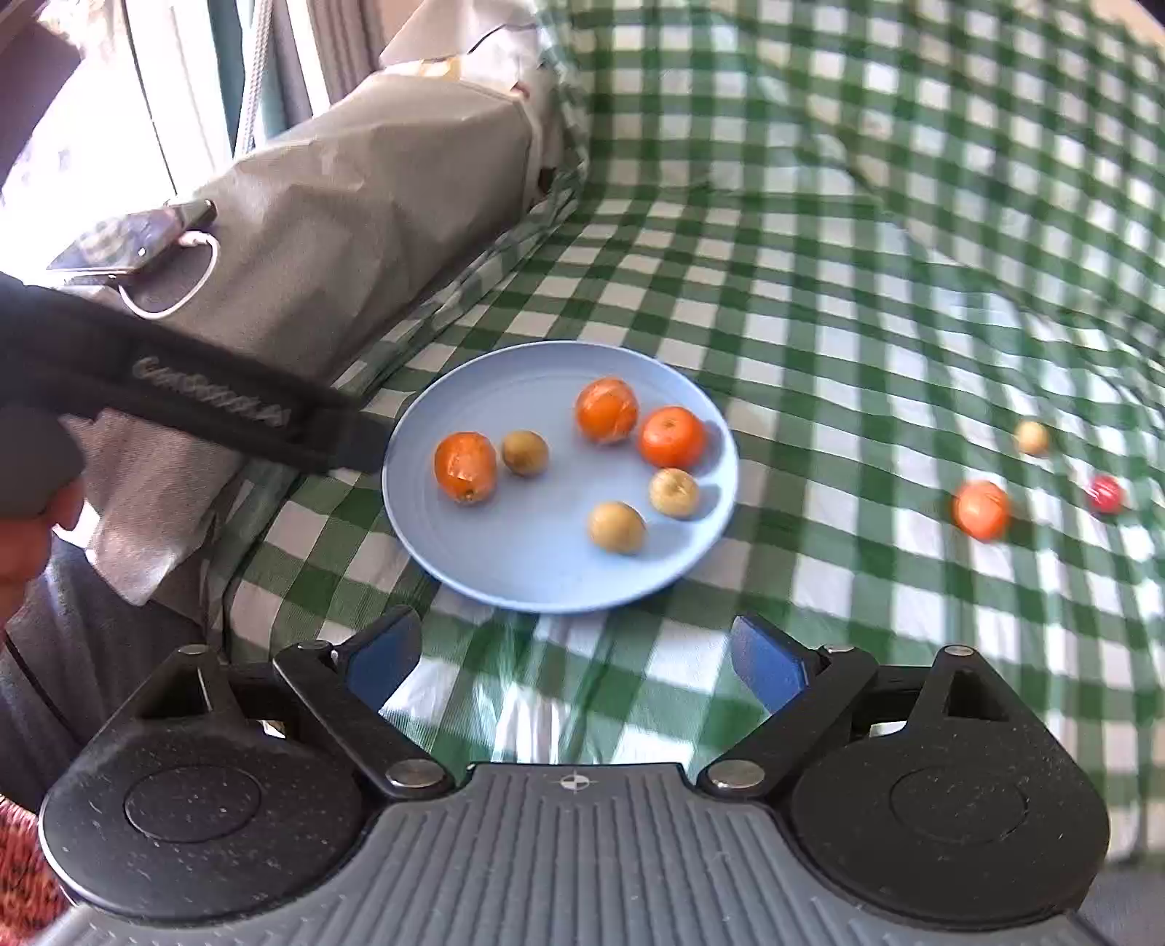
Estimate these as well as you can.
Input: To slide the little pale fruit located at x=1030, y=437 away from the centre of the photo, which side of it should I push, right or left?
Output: left
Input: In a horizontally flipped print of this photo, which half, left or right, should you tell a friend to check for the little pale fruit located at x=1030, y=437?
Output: left
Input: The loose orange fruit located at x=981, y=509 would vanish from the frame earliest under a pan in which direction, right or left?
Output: left
